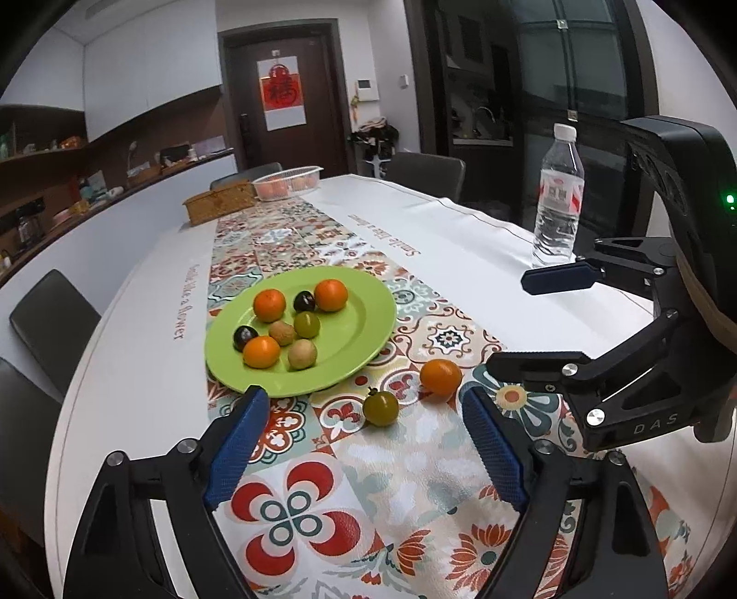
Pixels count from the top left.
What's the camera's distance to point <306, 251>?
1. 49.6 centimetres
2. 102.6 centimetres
1. 49.6 centimetres
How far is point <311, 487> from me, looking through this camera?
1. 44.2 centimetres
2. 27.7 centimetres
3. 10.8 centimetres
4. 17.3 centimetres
4. 17.3 centimetres
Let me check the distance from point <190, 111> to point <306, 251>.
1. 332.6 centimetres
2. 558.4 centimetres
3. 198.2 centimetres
3. 198.2 centimetres
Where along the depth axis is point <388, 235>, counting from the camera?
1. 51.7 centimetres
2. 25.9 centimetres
1. 51.7 centimetres
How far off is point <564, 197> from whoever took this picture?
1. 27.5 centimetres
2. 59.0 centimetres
1. 27.5 centimetres
